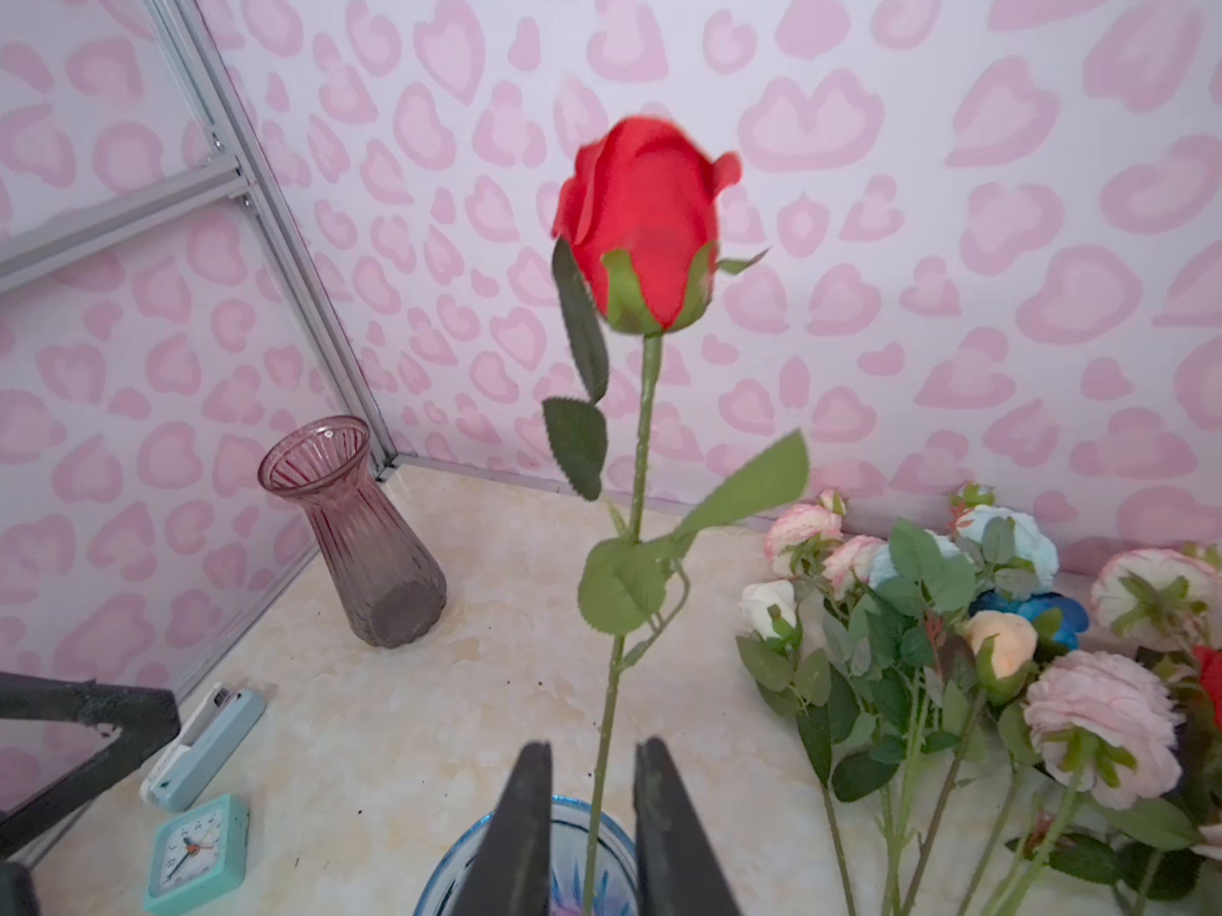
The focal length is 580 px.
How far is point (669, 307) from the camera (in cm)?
18.4
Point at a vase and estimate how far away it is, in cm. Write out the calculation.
Pixel: (395, 607)
Edges: (300, 427), (409, 641)
Apparent size = sqrt((409 - 300)^2 + (641 - 427)^2) = 240 px
Physical size ≈ 22.7 cm
Depth = focal length * physical size / apparent size = 580 * 22.7 / 240 = 54.9 cm
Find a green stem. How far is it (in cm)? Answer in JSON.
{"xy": [1016, 782], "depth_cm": 39.1}
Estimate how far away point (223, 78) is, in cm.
61.5
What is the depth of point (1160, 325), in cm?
41.2
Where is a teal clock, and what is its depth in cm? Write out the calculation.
Pixel: (200, 847)
Edges: (175, 817), (216, 897)
Apparent size = sqrt((216 - 175)^2 + (897 - 817)^2) = 90 px
Physical size ≈ 7.2 cm
Depth = focal length * physical size / apparent size = 580 * 7.2 / 90 = 46.4 cm
